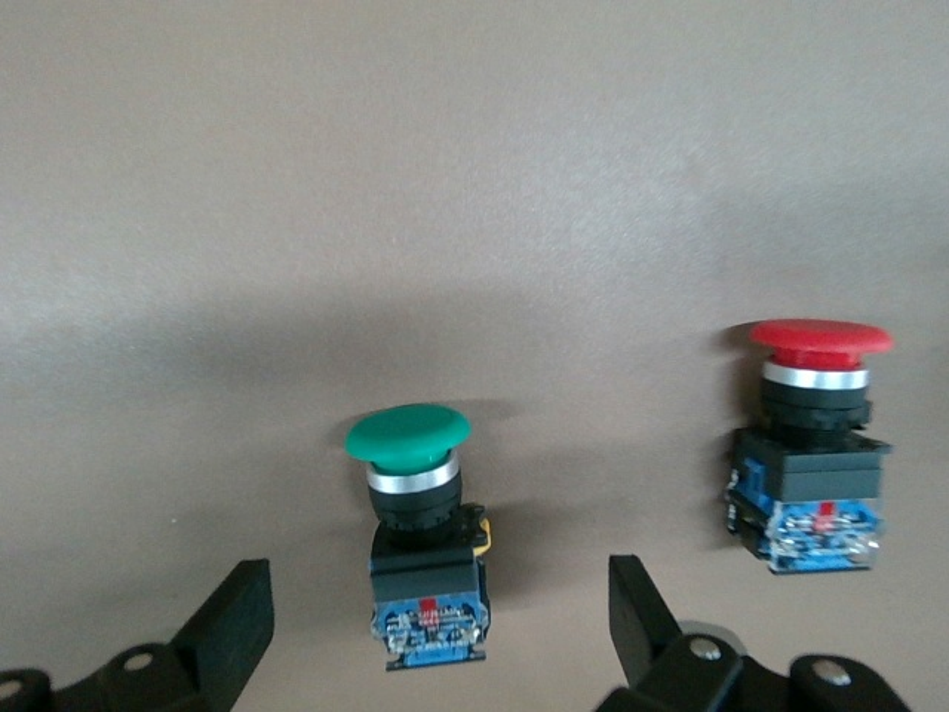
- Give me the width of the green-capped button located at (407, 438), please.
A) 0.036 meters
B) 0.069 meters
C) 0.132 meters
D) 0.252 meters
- A)
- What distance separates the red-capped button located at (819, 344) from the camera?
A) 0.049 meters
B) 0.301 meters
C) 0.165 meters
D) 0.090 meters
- C)
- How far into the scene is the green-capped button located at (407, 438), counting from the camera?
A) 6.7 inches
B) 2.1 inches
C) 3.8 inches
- A)
